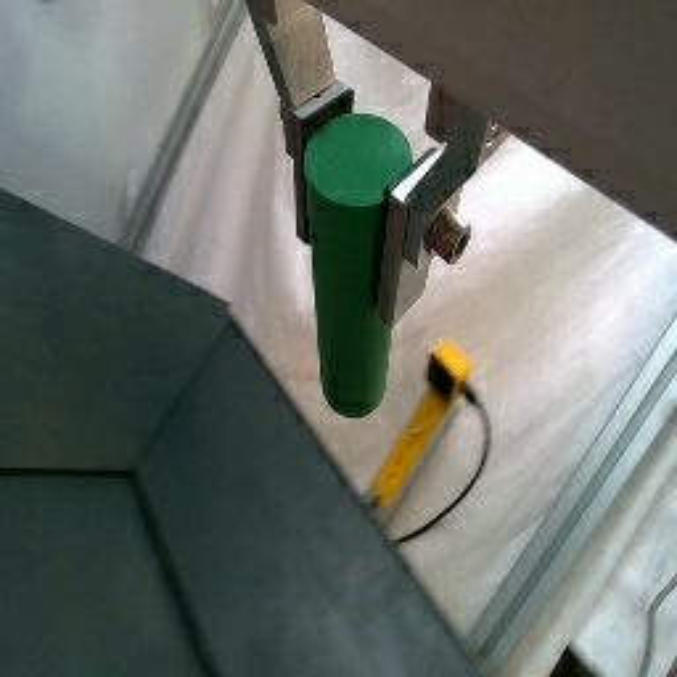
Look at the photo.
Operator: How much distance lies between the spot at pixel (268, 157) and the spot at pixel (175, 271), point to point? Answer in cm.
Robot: 28.1
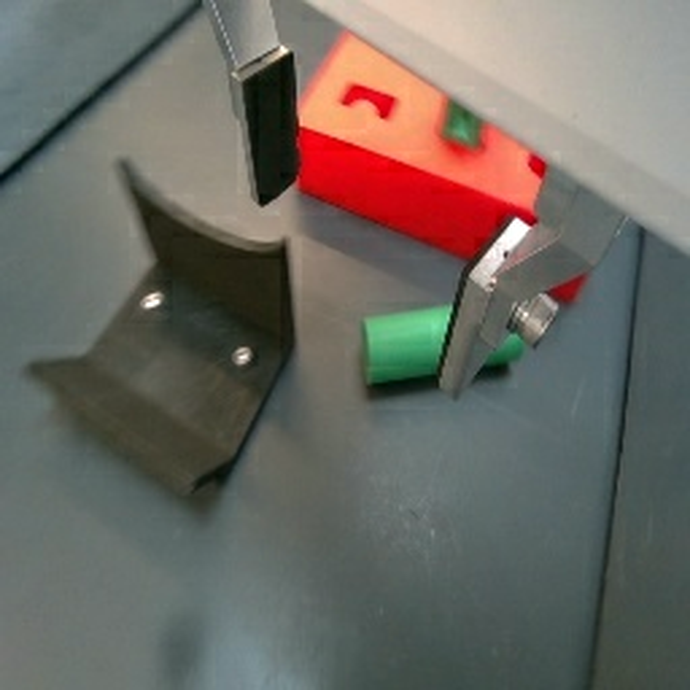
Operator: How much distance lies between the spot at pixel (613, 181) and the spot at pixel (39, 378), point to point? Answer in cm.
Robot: 27.6
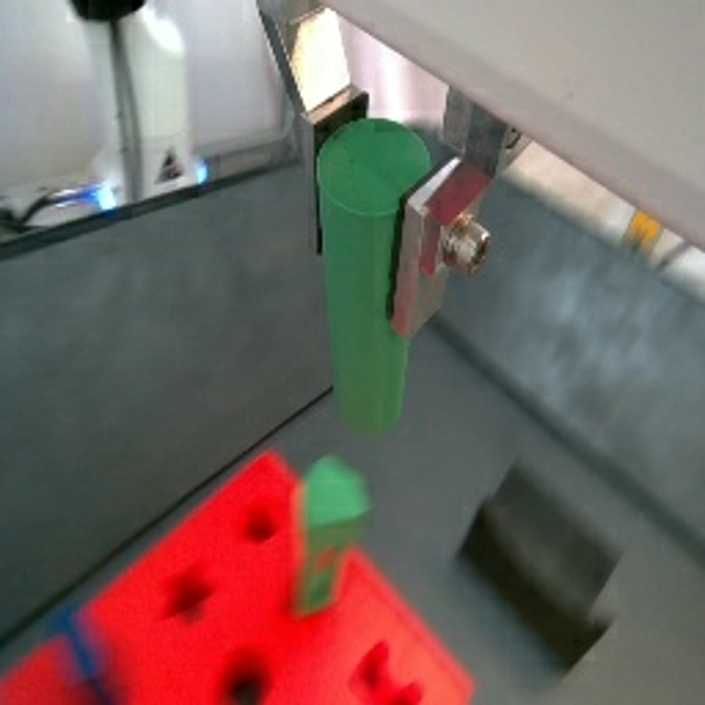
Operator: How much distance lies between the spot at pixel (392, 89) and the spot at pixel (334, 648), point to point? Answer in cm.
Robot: 78.1
